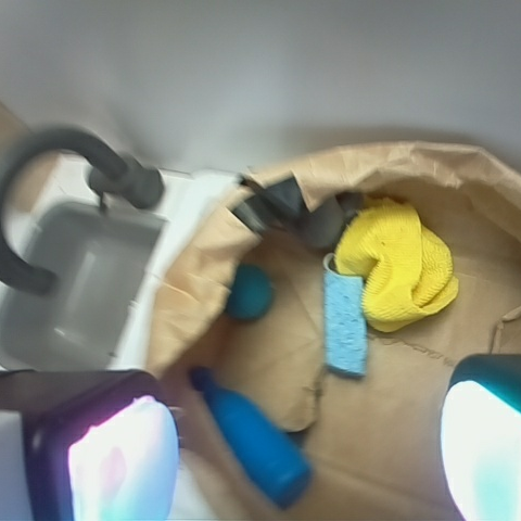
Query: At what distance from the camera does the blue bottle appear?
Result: That's 210 millimeters.
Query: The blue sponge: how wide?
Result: Somewhere near 27 millimeters.
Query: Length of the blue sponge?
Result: It comes to about 66 millimeters.
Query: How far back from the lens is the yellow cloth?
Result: 231 millimeters from the camera.
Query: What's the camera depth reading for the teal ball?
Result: The depth is 255 millimeters.
